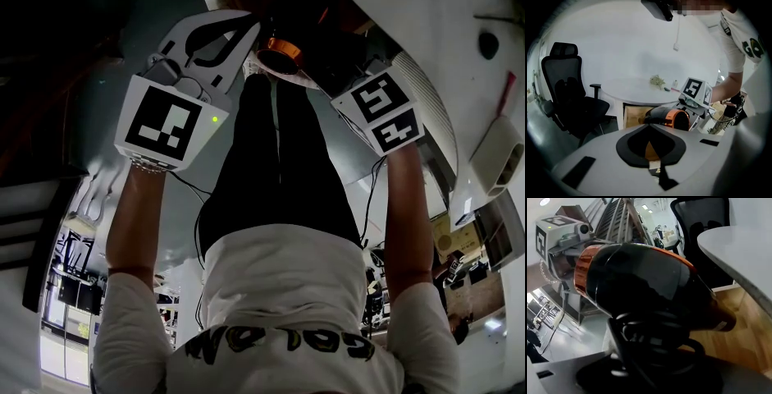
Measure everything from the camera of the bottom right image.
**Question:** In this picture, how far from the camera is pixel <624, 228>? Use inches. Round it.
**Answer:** 64 in

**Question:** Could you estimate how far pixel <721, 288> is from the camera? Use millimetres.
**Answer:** 203 mm

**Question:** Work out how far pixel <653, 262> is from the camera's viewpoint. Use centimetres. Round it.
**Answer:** 10 cm

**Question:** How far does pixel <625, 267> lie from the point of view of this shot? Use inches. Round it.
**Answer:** 4 in

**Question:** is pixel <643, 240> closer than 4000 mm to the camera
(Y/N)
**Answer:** Y

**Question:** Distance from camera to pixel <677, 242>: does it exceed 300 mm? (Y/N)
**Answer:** Y

